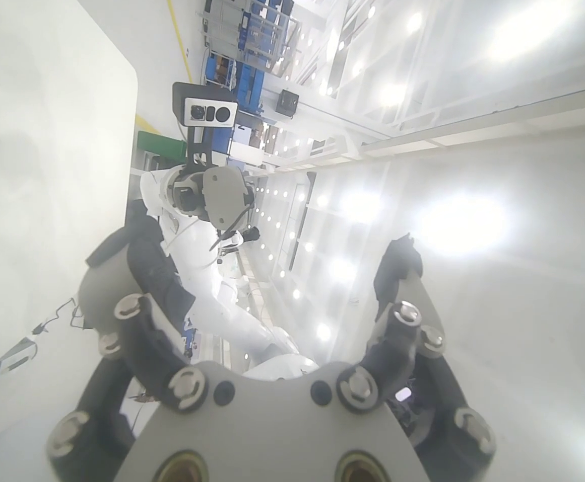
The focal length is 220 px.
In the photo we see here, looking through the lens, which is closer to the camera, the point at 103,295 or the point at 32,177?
the point at 103,295

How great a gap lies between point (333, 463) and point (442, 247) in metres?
3.537

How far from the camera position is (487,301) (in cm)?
274.6

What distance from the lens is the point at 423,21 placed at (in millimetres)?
3643

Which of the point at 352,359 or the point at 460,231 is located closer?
the point at 460,231

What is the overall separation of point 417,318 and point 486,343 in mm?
3542

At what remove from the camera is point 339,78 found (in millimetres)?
5840

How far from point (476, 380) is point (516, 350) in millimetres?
573

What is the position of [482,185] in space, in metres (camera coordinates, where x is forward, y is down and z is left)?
(2.843, -0.674, -2.266)

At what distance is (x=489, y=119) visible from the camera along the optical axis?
7.277 feet

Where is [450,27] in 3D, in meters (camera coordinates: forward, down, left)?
(3.164, -2.966, -2.164)

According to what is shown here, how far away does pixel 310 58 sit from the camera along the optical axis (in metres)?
6.189

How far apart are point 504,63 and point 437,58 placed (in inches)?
44.84

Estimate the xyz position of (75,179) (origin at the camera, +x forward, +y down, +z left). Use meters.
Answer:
(0.359, -0.106, 0.376)

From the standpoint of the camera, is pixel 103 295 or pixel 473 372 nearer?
pixel 103 295

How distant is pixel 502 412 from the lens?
2.467m

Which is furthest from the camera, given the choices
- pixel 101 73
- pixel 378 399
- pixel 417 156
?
pixel 417 156

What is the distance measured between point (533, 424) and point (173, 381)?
11.279ft

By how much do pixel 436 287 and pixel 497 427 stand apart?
4.785 feet

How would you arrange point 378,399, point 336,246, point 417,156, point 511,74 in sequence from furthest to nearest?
point 336,246, point 417,156, point 511,74, point 378,399

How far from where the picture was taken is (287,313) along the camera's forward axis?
638.8 centimetres

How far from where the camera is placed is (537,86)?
2090mm

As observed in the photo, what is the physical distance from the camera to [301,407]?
2.45 inches
